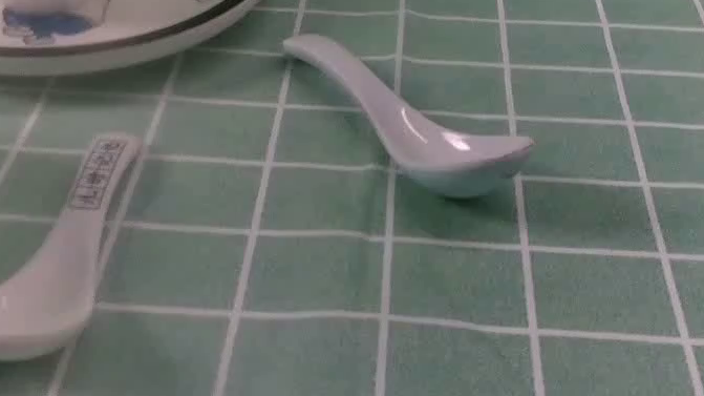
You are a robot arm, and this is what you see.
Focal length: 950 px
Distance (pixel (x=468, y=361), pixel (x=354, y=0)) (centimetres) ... 22.8
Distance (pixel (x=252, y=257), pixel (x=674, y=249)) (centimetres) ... 14.8
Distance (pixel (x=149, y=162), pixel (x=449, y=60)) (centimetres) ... 14.2
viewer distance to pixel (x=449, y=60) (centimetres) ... 42.5
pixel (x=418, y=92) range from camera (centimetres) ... 40.6
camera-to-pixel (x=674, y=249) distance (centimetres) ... 33.2
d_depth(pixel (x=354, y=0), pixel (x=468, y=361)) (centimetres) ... 17.2
